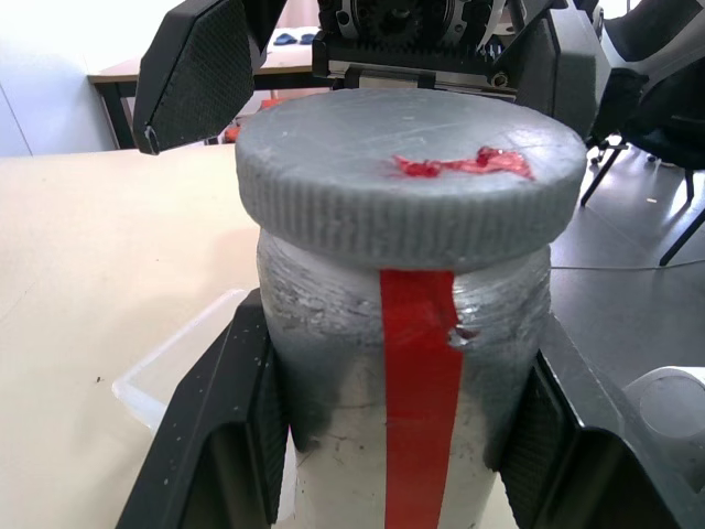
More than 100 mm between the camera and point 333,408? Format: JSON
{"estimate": false}
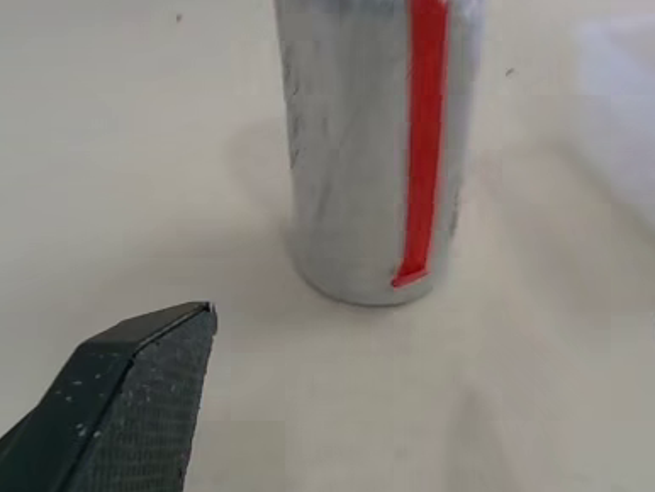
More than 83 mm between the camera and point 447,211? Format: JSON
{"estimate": true}
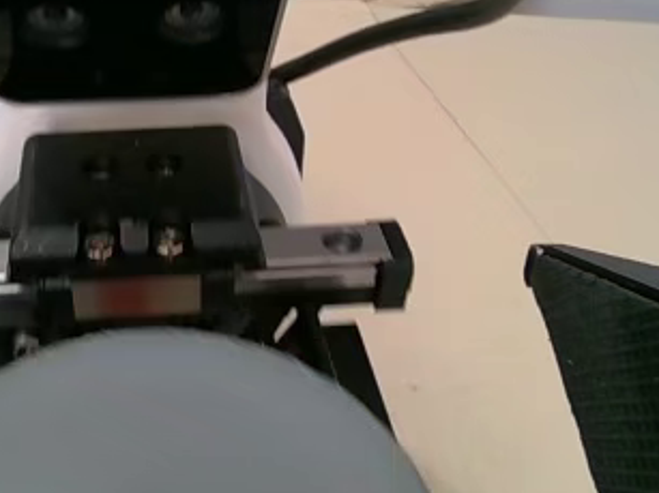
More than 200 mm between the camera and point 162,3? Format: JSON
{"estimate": false}
